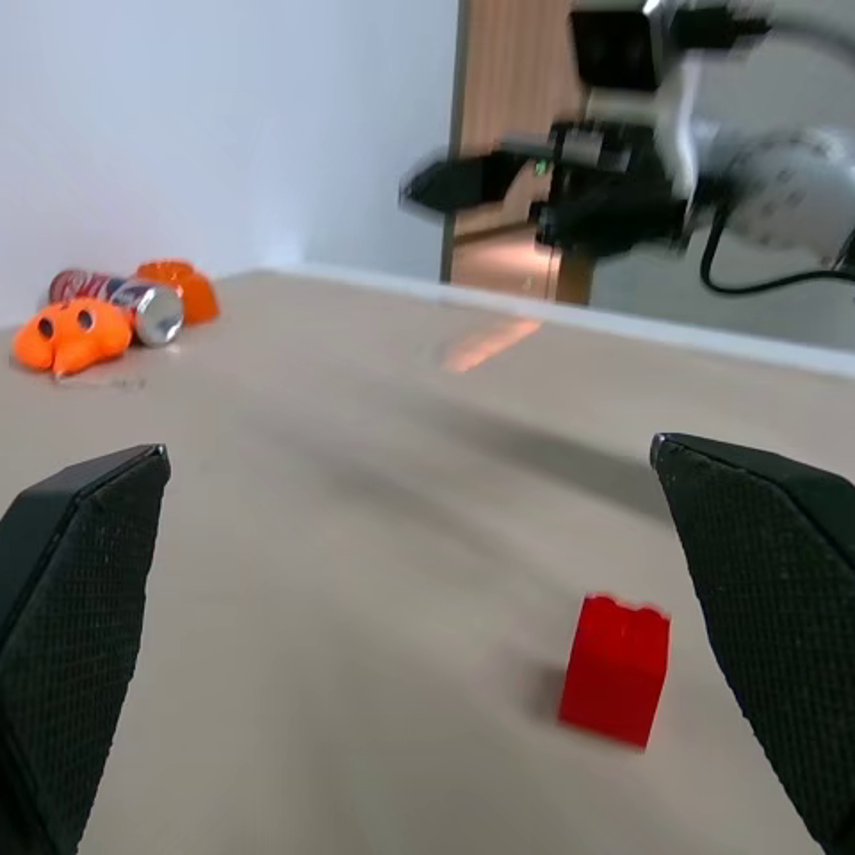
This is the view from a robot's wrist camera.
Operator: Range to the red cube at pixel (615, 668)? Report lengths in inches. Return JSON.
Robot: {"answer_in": 9.1}
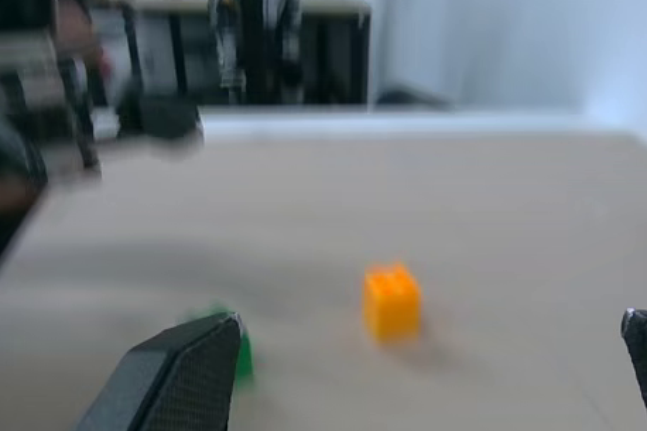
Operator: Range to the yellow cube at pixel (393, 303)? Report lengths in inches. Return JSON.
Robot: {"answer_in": 13.5}
